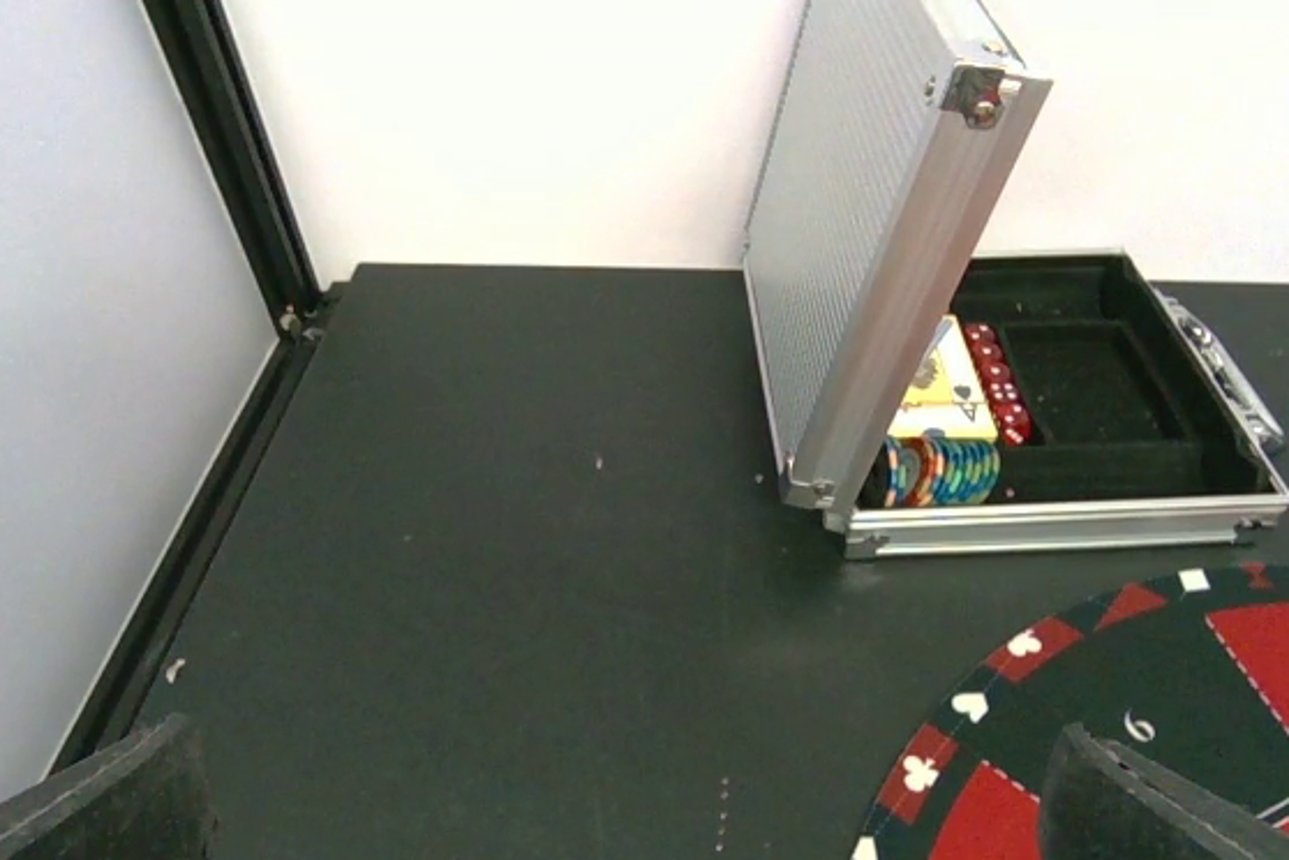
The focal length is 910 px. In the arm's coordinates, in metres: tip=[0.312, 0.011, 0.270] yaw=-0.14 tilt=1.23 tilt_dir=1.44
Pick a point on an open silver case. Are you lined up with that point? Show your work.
Open silver case: pixel (1082, 491)
Where the gripper would land if lowered straight down: below the image
Error right in the image: about 0.216 m
Error up in the image: about 0.269 m
Image right, in the arm's axes = (cos(yaw), sin(yaw)) = (cos(-0.14), sin(-0.14)) = (0.990, -0.140)
Image up, in the arm's axes = (-sin(yaw), cos(yaw)) = (0.140, 0.990)
Move = error right * image right + error up * image up = 0.216 * (0.990, -0.140) + 0.269 * (0.140, 0.990) = (0.252, 0.236) m
Goal = tip + move = (0.312, 0.011) + (0.252, 0.236) = (0.564, 0.247) m
Length of the move = sqrt(0.252^2 + 0.236^2) = 0.345 m
Lined up (within 0.02 m)? 0.345 >= 0.02, so no
